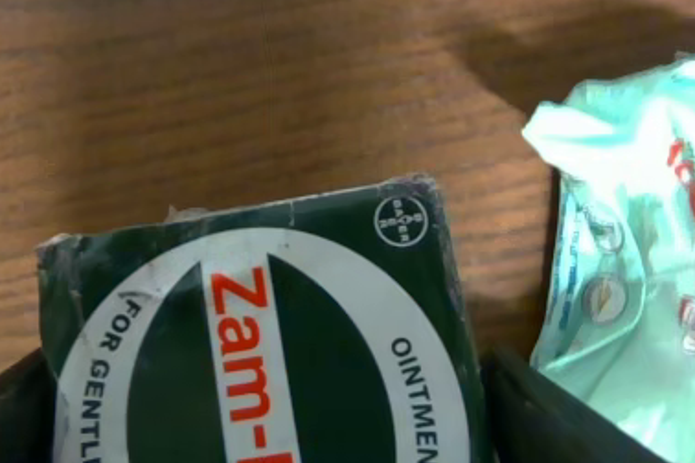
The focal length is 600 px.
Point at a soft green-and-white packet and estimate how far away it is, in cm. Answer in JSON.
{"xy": [694, 151], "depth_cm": 11.5}
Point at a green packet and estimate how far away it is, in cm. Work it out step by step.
Pixel: (262, 353)
Endpoints: (51, 371), (469, 336)
Size in the image = sqrt((469 - 51)**2 + (371 - 336)**2) = 419 px
True size ~ 5.5 cm
Distance = focal length * true size / size in the image = 600 * 5.5 / 419 = 7.9 cm
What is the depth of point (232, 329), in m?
0.078
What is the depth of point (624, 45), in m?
0.151
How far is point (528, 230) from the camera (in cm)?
15.2
